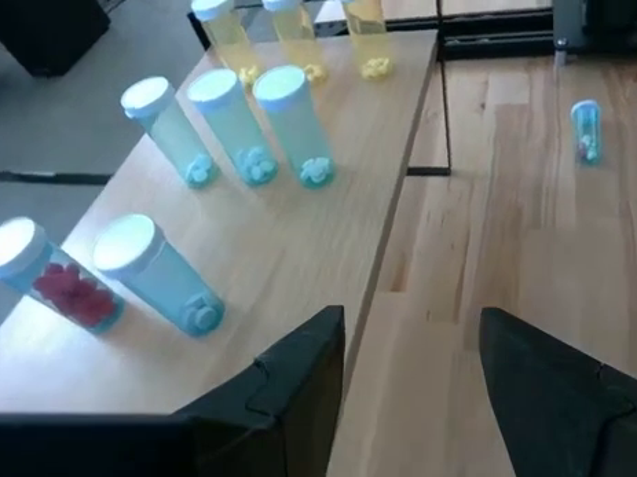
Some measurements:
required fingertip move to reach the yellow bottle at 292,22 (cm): left by 6.6 / up by 9.6 / forward by 21.7
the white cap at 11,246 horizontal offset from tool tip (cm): left by 15.9
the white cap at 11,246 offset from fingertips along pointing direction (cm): 7.1
